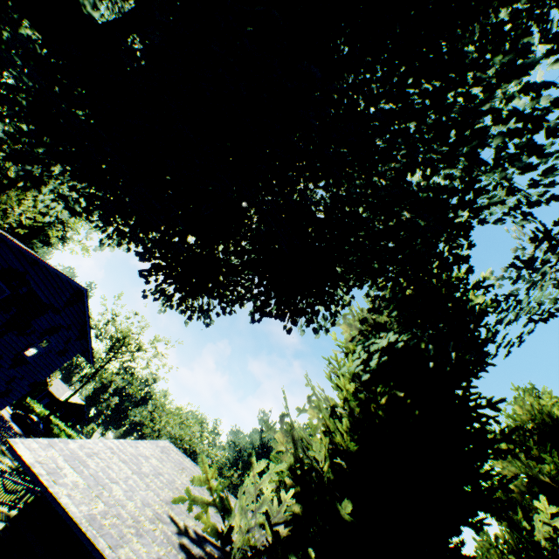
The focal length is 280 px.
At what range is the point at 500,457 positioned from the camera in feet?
27.0

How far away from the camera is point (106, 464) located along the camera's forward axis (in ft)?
22.9

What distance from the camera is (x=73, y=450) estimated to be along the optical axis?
21.9 ft

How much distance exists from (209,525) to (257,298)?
20.7ft

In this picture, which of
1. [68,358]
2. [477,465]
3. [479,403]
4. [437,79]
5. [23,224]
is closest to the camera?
[437,79]

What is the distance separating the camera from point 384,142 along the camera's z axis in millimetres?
7742

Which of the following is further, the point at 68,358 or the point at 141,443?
the point at 68,358

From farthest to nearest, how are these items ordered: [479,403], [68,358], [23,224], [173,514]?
[23,224], [68,358], [479,403], [173,514]

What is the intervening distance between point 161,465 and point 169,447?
216 cm

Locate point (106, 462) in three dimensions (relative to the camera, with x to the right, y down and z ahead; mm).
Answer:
(-4383, 4626, 7066)

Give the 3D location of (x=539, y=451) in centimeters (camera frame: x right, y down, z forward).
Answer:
(1636, 1080, 1759)

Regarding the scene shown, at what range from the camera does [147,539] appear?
5.44 m

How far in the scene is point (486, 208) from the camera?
8.61 meters

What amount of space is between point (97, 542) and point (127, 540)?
26.1 inches

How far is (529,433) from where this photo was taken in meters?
19.0

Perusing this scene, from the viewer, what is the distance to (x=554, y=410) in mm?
18375

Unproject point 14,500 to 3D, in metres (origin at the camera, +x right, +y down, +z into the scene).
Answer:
(-15.58, 13.01, 16.42)

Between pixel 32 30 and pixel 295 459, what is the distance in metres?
18.0

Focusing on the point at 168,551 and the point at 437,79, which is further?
the point at 437,79

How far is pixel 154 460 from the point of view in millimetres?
8906

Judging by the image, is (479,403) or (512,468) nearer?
(479,403)

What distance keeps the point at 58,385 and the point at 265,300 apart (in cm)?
6910

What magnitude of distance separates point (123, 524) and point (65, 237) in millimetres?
65048
